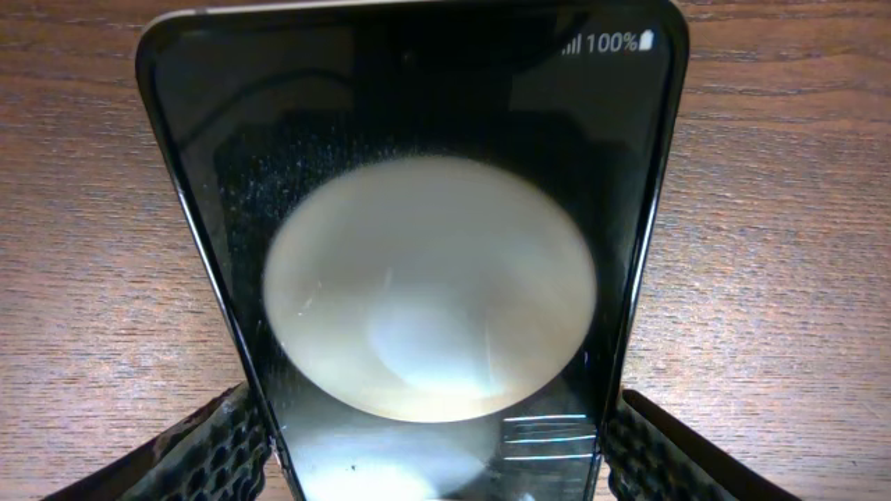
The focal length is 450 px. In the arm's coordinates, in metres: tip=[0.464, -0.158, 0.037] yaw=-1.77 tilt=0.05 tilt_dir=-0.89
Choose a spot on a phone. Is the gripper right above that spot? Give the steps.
Phone: pixel (341, 110)
Going straight down, the gripper lands at: (441, 411)
Gap right in the image ≈ -0.014 m
Gap up in the image ≈ 0.061 m
Image right, in the arm's axes = (cos(yaw), sin(yaw)) = (cos(-1.77), sin(-1.77)) = (-0.198, -0.980)
Image up, in the arm's axes = (-sin(yaw), cos(yaw)) = (0.980, -0.198)
Move = gap right × image right + gap up × image up = -0.014 × (-0.198, -0.980) + 0.061 × (0.980, -0.198) = (0.063, 0.002) m
New position = tip + move = (0.464, -0.158) + (0.063, 0.002) = (0.527, -0.156) m
Distance to move = √(0.063² + 0.002²) = 0.063 m
Lined up (within 0.02 m)? 0.063 ≥ 0.02, so no
